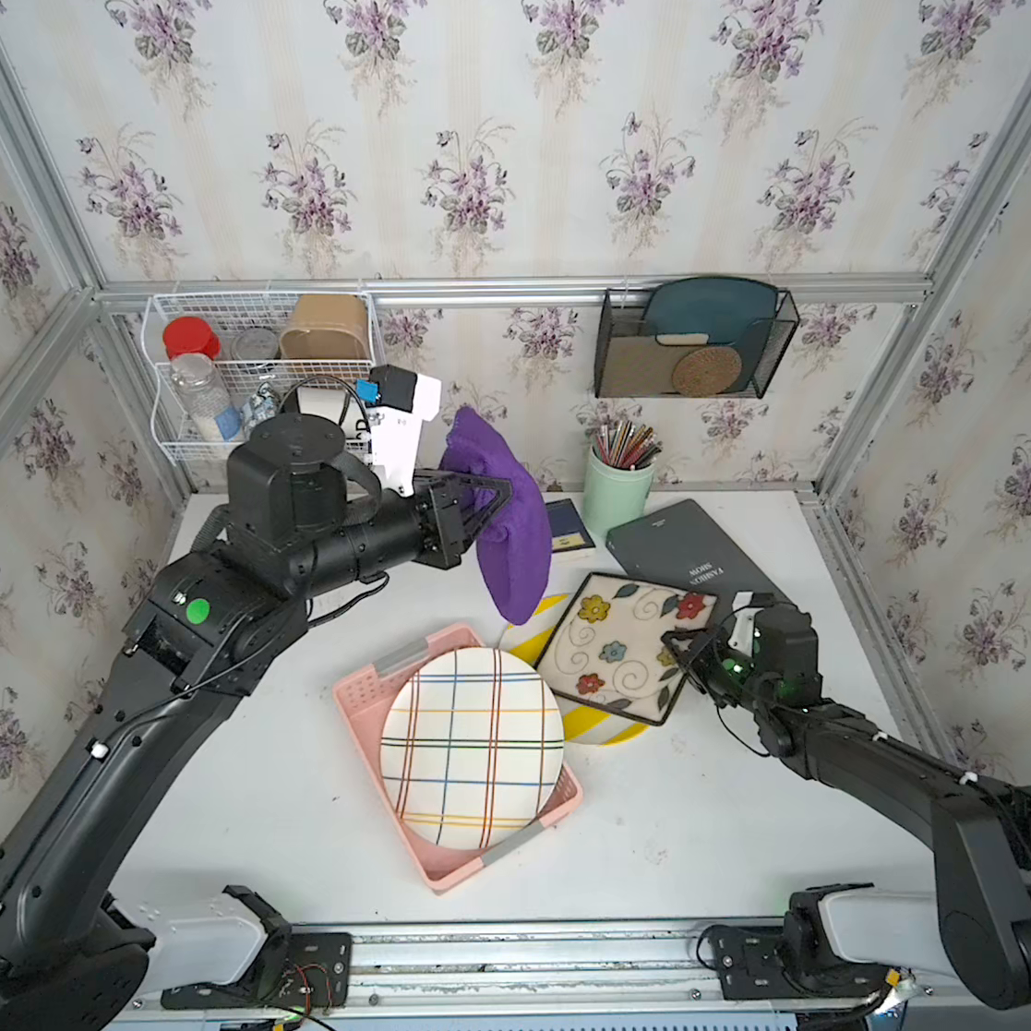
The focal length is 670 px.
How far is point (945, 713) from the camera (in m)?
0.981
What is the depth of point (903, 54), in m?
0.783
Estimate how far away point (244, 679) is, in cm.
41.3
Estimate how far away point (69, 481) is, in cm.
95.0
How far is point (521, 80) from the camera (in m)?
0.800
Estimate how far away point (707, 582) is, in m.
1.051
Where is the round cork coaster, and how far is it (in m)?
(702, 371), 0.996 m
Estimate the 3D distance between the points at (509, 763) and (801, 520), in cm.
70.8
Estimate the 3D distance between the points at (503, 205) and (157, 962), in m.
0.910
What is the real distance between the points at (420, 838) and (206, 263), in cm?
83.6
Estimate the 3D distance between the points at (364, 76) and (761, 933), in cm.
109.4
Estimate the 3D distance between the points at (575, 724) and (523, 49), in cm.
83.1
